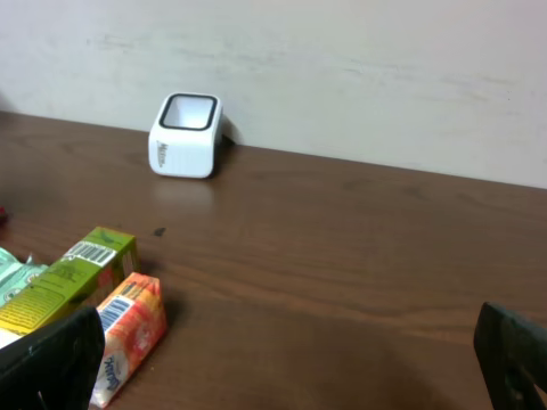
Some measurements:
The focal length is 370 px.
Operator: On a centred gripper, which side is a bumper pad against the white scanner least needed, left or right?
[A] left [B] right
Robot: B
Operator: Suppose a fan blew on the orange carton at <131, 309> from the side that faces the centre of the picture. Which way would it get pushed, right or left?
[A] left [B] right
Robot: A
